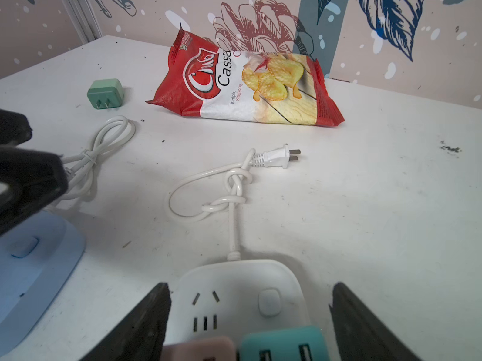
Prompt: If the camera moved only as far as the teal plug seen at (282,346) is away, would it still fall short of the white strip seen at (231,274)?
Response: yes

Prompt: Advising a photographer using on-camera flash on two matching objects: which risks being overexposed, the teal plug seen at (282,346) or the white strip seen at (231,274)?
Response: the teal plug

